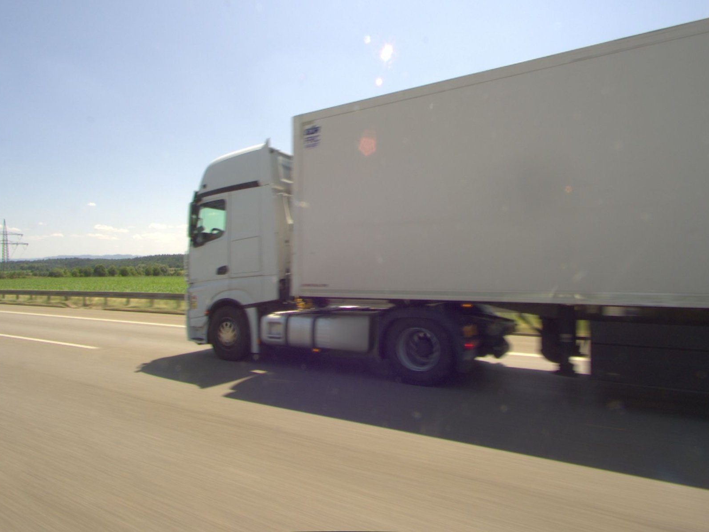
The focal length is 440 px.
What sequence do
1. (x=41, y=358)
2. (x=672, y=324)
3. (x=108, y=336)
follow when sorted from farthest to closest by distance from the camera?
(x=108, y=336) > (x=41, y=358) > (x=672, y=324)

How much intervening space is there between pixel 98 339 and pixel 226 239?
525 centimetres

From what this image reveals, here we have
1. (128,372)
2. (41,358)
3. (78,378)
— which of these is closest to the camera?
(78,378)

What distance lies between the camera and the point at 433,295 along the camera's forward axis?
5920 millimetres

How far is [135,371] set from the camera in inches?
271

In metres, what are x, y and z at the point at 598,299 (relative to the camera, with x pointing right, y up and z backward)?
(2.72, -0.36, -4.95)

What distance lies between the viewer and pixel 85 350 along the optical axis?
8.83 m

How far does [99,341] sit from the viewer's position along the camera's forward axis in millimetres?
10163

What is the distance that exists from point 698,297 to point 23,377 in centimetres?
881

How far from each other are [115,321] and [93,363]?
27.1ft

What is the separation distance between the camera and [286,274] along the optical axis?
7.28 metres

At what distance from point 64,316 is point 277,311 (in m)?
14.0

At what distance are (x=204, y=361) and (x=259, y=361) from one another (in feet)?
3.66

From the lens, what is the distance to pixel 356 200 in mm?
6577

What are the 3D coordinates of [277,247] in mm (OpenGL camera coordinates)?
(-1308, 299, -7352)

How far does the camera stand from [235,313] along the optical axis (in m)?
7.81

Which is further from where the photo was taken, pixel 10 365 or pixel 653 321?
pixel 10 365

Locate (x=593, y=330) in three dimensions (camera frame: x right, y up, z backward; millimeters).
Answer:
(2888, -752, -5346)

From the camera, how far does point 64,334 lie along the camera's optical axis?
457 inches

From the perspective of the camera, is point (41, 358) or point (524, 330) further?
point (41, 358)

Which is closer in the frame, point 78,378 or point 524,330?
point 524,330

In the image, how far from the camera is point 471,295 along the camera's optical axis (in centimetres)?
565

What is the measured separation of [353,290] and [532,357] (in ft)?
8.64
